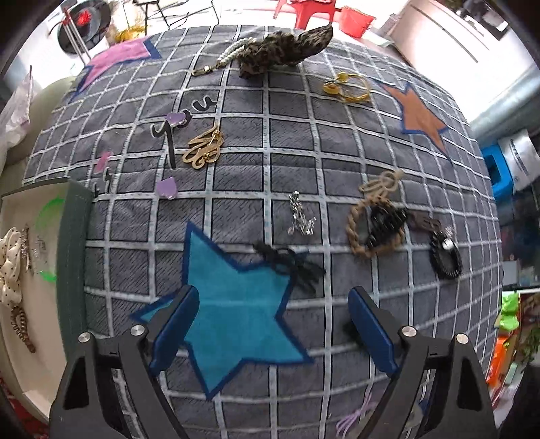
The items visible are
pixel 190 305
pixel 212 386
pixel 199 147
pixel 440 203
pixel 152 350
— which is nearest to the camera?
pixel 152 350

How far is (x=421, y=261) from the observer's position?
162mm

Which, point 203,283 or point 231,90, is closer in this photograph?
point 203,283

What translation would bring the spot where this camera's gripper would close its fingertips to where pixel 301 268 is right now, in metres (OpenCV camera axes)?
(0.021, -0.008, 0.015)

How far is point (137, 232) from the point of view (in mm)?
135

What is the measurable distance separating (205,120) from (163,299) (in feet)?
0.499

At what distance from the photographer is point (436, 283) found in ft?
0.524

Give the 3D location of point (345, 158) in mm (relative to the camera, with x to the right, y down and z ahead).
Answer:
(65, -64, 169)

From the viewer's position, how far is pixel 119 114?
15.2 centimetres

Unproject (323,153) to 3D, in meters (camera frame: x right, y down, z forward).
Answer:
(0.044, -0.066, 0.167)

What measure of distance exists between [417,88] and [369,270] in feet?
1.101

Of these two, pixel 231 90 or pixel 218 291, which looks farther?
pixel 231 90

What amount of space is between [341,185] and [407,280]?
105mm

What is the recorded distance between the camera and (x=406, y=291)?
0.154 metres

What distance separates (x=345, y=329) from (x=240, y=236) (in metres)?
0.107

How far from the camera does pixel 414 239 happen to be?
16.5 cm

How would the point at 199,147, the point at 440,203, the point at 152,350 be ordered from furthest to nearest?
the point at 440,203
the point at 199,147
the point at 152,350

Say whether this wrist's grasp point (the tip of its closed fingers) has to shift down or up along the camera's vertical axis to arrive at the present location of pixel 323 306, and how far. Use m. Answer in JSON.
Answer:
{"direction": "down", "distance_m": 0.021}

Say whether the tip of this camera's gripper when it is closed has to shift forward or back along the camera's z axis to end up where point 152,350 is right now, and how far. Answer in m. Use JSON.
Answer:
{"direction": "back", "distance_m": 0.074}

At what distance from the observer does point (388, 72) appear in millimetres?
223

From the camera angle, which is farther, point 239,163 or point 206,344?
point 239,163

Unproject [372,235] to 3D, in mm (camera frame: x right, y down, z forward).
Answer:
(77, 4, 147)

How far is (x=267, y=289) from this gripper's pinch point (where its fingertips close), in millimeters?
12

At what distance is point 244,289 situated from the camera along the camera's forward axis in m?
0.139

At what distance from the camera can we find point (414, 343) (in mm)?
58

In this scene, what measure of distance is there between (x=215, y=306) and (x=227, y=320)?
0.51 inches

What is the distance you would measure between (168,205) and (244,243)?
0.066m
